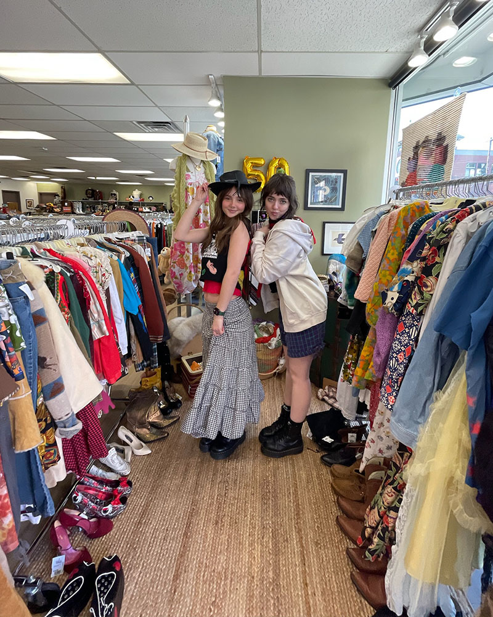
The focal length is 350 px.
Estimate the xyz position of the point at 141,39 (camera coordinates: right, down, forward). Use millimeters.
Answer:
(-657, -1681, 2162)

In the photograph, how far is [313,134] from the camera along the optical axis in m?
2.95

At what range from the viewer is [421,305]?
3.65 ft

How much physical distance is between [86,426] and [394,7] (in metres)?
2.53

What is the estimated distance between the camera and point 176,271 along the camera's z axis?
2824 mm

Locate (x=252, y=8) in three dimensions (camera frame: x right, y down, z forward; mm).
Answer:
(35, -1603, 1850)

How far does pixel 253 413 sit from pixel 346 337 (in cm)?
94

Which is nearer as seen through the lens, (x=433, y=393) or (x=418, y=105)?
(x=433, y=393)

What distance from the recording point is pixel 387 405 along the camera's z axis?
47.1 inches

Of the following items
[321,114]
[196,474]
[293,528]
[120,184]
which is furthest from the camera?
[120,184]

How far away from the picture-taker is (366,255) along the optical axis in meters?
1.62

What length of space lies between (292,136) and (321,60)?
1.91 ft

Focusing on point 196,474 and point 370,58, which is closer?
point 196,474

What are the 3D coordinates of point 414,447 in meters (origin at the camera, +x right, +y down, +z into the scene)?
(0.51, 0.42, 1.05)

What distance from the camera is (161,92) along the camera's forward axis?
318cm

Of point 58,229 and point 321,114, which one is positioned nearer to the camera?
point 58,229

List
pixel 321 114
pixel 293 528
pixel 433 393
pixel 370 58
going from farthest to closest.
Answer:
pixel 321 114, pixel 370 58, pixel 293 528, pixel 433 393

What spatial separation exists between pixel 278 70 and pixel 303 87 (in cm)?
29

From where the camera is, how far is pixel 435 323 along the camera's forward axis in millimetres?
950

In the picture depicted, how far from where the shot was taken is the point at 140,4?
1.79 metres

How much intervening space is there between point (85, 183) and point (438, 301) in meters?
13.0

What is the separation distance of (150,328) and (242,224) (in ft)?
2.63

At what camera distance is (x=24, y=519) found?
119cm
